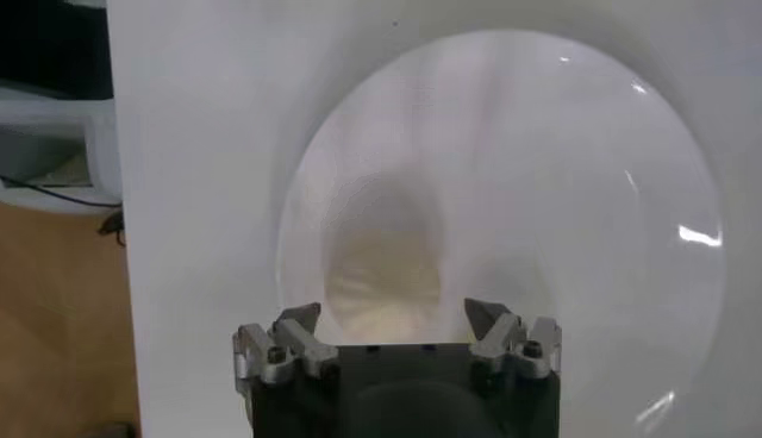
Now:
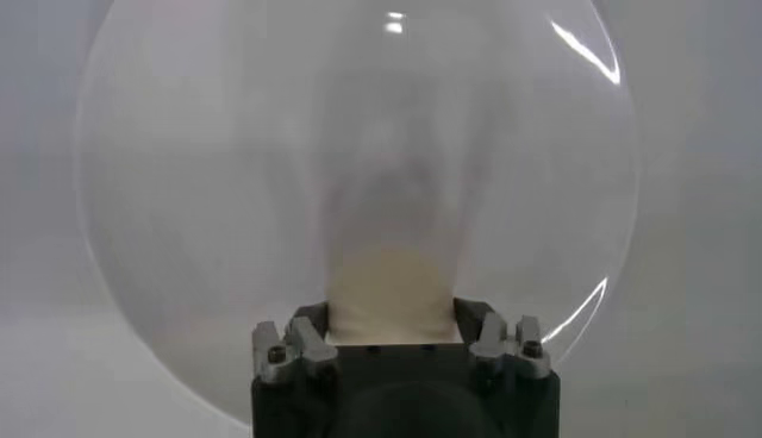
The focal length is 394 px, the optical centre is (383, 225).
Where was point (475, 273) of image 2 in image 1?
[577, 344]
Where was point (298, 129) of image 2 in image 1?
[430, 233]
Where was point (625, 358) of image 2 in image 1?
[718, 417]
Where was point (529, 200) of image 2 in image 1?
[623, 281]
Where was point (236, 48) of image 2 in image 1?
[384, 175]
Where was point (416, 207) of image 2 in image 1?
[526, 291]
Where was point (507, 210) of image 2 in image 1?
[604, 290]
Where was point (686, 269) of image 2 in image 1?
out of view
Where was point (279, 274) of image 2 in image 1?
hidden
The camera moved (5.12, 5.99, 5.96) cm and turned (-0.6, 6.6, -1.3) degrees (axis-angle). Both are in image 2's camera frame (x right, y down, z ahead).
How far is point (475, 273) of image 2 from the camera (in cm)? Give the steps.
Match in image 1: (577, 344)
Lens distortion: small
Corrected for the turn = (577, 344) rotated by (0.6, -6.6, 1.3) degrees = (520, 338)
Disparity in y = 338 - 273 = 65 px
Pixels from centre = 338 - 225 = 113 px
Depth = (focal length * move down - pixels from centre * move ahead) / disparity = (394 * 5.99 - 113 * 5.96) / 65 = (2360.06 - 673.48) / 65 = 1686.58 / 65 = 25.9 cm
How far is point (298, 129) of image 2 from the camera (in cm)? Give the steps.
Match in image 1: (430, 233)
Lens distortion: small
Corrected for the turn = (430, 233) rotated by (0.6, -6.6, 1.3) degrees = (384, 229)
Disparity in y = 229 - 129 = 100 px
Pixels from centre = 229 - 225 = 4 px
Depth = (focal length * move down - pixels from centre * move ahead) / disparity = (394 * 5.99 - 4 * 5.96) / 100 = (2360.06 - 23.84) / 100 = 2336.22 / 100 = 23.4 cm
